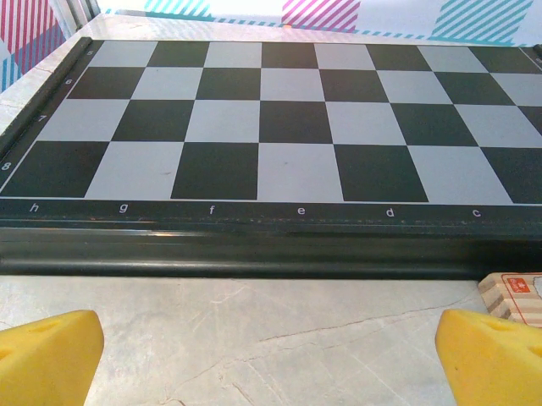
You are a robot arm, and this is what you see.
nearer the camera, the black-and-white checkerboard near x=271, y=127 or the point at x=483, y=193 - the point at x=483, y=193
nearer the camera, the point at x=71, y=348 or the point at x=159, y=251 - the point at x=71, y=348
nearer the camera, the point at x=522, y=68 or the point at x=142, y=211 - the point at x=142, y=211
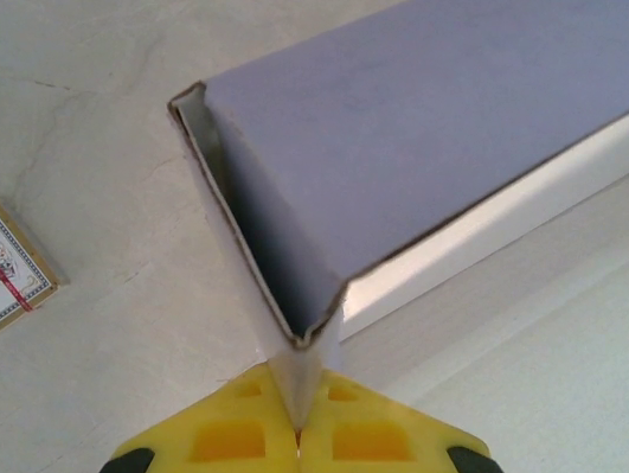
nearer the camera, the point at x=173, y=244 or the point at x=19, y=264 - the point at x=19, y=264
nearer the camera, the point at x=249, y=43 or the point at x=32, y=301 - the point at x=32, y=301
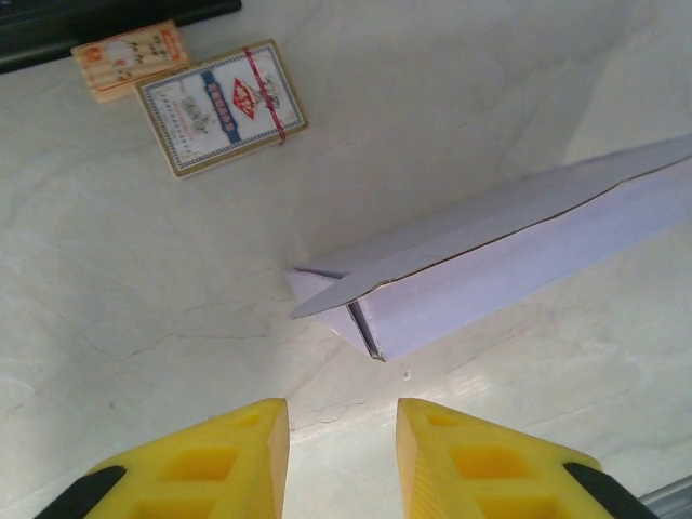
nearer the camera, the smaller orange pack near x=130, y=60 or the paper box near x=519, y=254 - the paper box
nearer the camera, the patterned card pack near x=222, y=105 or the point at x=507, y=158 - the patterned card pack near x=222, y=105
